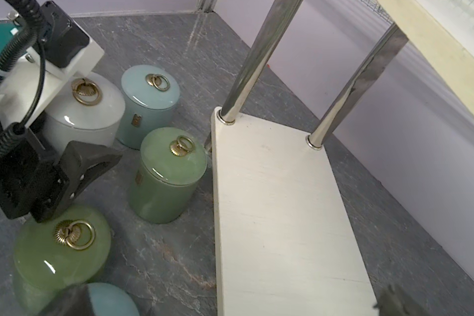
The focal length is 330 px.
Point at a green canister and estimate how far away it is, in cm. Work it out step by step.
Pixel: (172, 167)
Opposite edges: (140, 217), (186, 133)
Apparent size = sqrt((186 - 140)^2 + (217 - 133)^2) = 96 px
Real size ≈ 11.1 cm
Depth = focal length * real size / apparent size = 330 * 11.1 / 96 = 38.2 cm
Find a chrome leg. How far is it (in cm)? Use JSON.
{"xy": [391, 43], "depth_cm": 44.1}
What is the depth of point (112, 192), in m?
0.42
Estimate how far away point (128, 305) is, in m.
0.27
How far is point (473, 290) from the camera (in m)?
0.59
